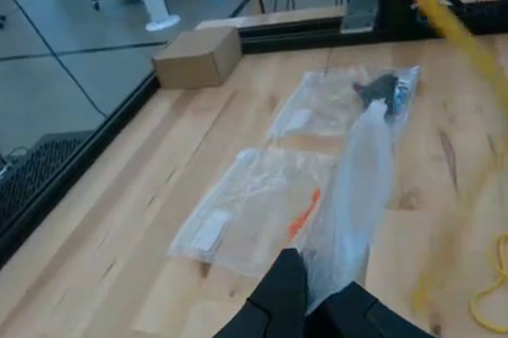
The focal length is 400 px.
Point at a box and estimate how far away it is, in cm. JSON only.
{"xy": [196, 61], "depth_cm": 58.3}
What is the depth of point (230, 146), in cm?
47.8
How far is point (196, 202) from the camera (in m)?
0.414
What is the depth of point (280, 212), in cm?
37.4
